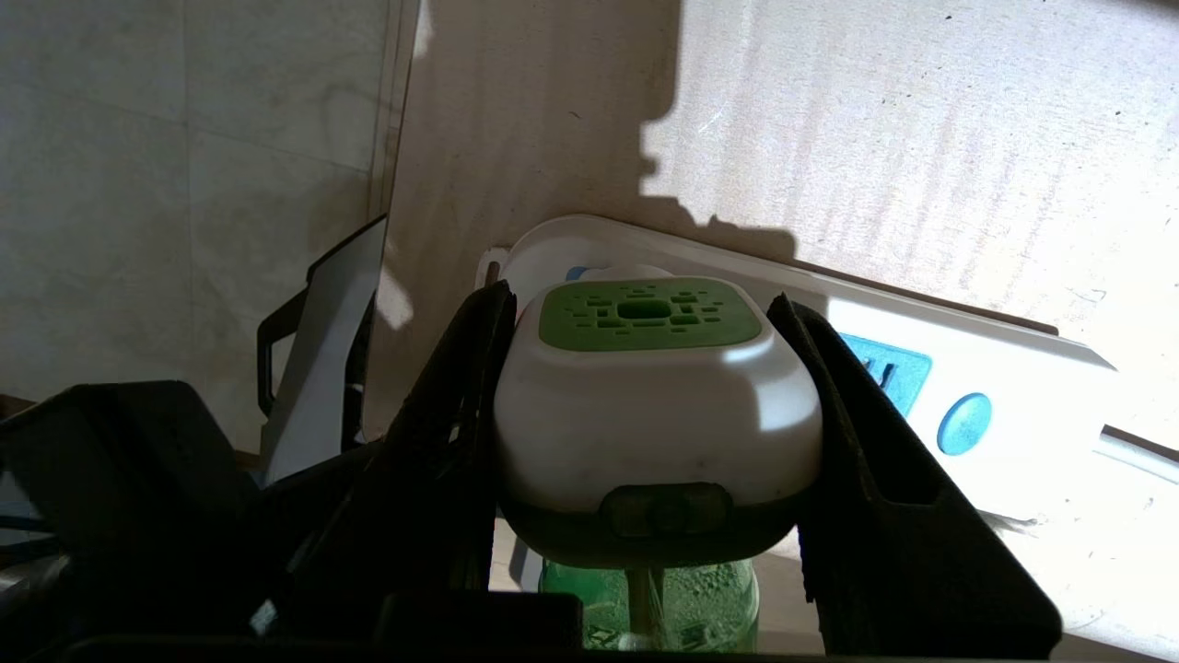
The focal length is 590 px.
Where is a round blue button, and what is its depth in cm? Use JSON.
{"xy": [968, 417], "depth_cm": 18.0}
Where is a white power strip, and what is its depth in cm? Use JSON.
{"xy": [1009, 397], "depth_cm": 17.7}
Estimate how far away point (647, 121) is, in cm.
16.7
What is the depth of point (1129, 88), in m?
0.16
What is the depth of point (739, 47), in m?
0.16
